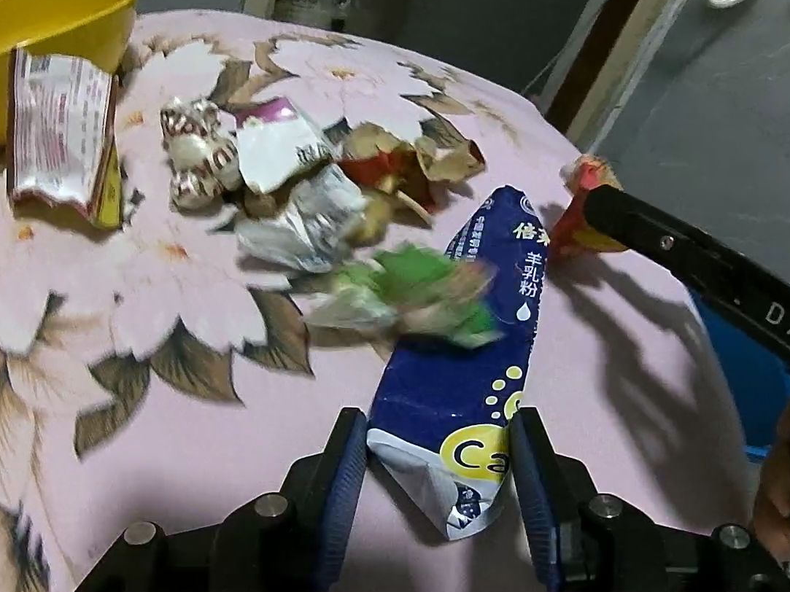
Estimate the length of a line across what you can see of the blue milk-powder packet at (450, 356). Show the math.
Actual size ≈ 3.8 cm
Edges: (397, 346), (525, 372)
Size in pixels = √((525 − 397)² + (372 − 346)²) = 131 px
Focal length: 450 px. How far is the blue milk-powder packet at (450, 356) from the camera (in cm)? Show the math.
Depth = focal length × actual size / size in pixels = 450 × 3.8 / 131 = 13.1 cm
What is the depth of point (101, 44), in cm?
14.2
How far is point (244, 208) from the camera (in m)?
0.177
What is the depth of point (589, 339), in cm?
17.8
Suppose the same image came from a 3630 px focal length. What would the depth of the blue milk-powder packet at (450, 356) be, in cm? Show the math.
Depth = focal length × actual size / size in pixels = 3630 × 3.8 / 131 = 105.3 cm
